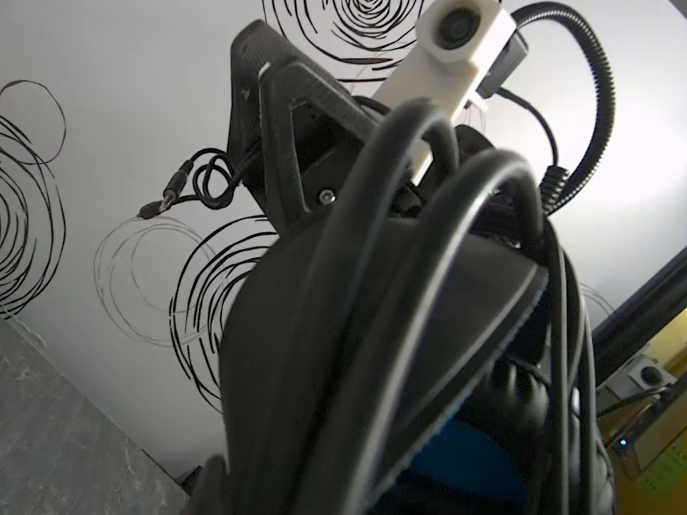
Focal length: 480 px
The estimated distance from the surface at <195, 145> to the surface at <629, 307> is 0.654 m.
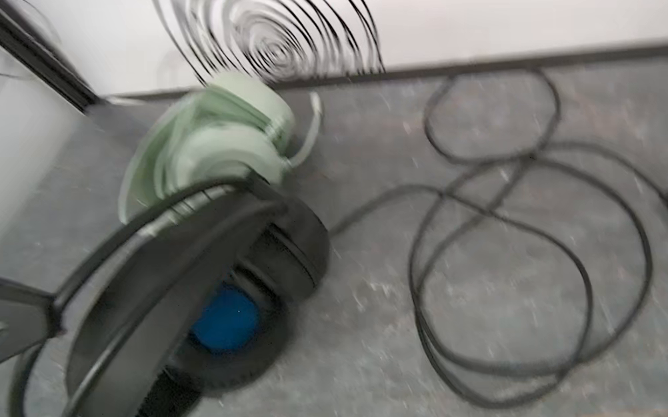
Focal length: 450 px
The estimated distance from the surface at <355, 328> to the surface at <437, 230> is 0.103 m.
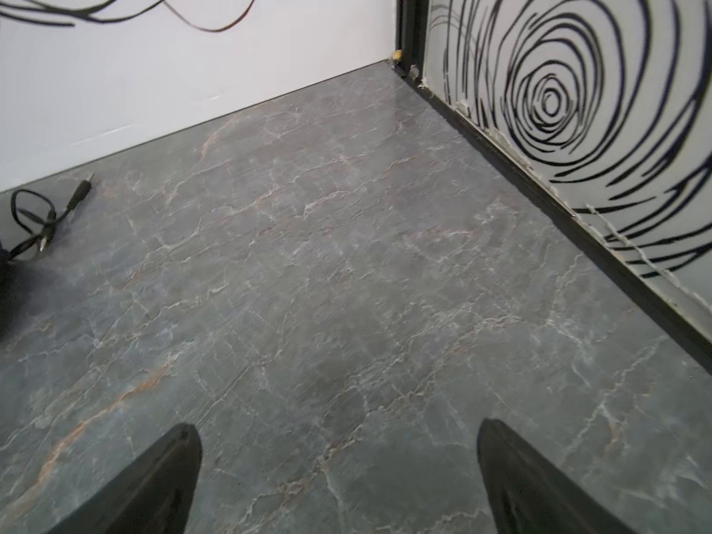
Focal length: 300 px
The estimated distance from the surface at <201, 390> to the surface at <179, 188> is 0.191 m.
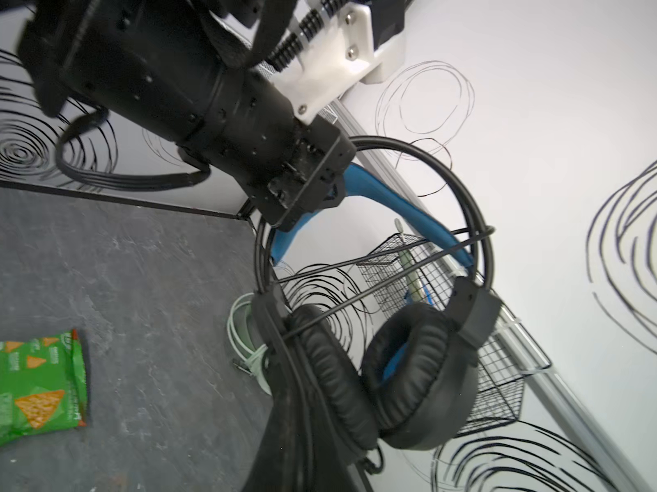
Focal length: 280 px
The estimated distance from the surface at <599, 156> to the surface at <247, 74> is 0.558 m.
